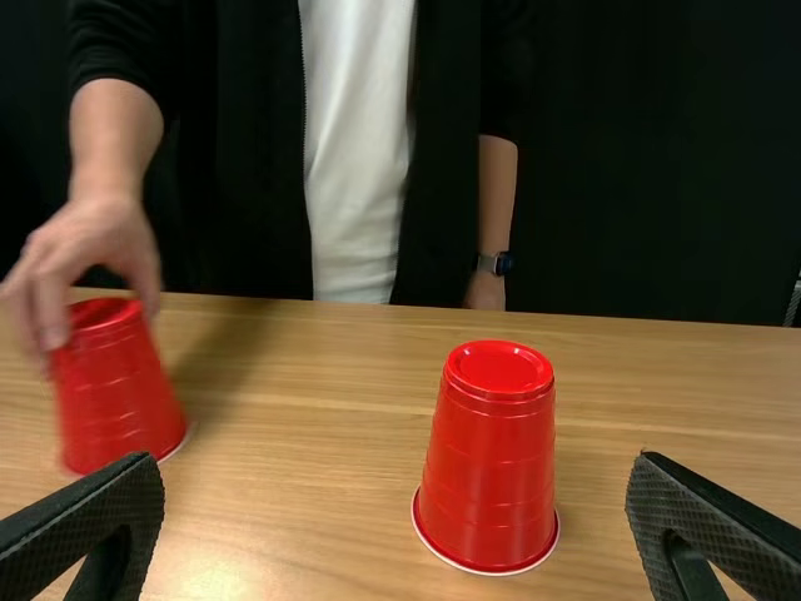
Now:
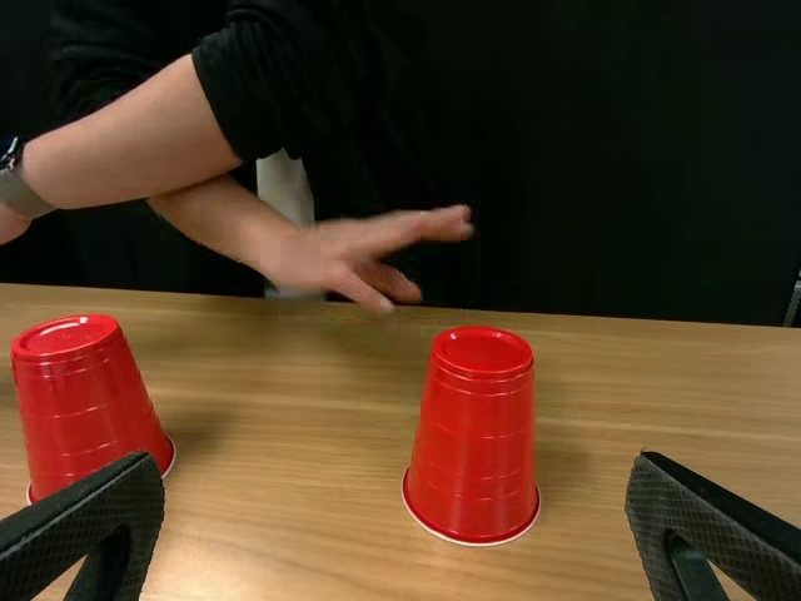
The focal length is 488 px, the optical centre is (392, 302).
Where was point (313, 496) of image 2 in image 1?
[314, 496]
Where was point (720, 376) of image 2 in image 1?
[720, 376]
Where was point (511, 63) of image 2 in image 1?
[512, 62]
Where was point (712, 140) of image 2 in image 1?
[714, 140]
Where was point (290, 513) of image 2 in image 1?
[291, 514]
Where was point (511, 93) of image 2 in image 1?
[512, 92]
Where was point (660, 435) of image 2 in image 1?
[660, 435]
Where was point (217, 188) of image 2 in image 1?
moved
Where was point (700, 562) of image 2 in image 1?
on the gripper
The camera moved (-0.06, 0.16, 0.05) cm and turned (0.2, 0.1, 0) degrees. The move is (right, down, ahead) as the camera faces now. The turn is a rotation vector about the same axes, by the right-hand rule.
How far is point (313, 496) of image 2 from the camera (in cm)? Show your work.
In image 1: (314, 496)
Lens distortion: small
Corrected for the turn = (314, 496) rotated by (-0.2, -0.1, 0) degrees = (313, 498)
Shift in y = 498 - 496 = 2 px, too small to triangulate
Estimated depth: about 33.8 cm
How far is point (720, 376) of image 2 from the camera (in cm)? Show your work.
In image 1: (720, 376)
Lens distortion: small
Corrected for the turn = (720, 376) rotated by (-0.2, -0.1, 0) degrees = (719, 378)
Shift in y = 378 - 376 = 2 px, too small to triangulate
Estimated depth: about 48.4 cm
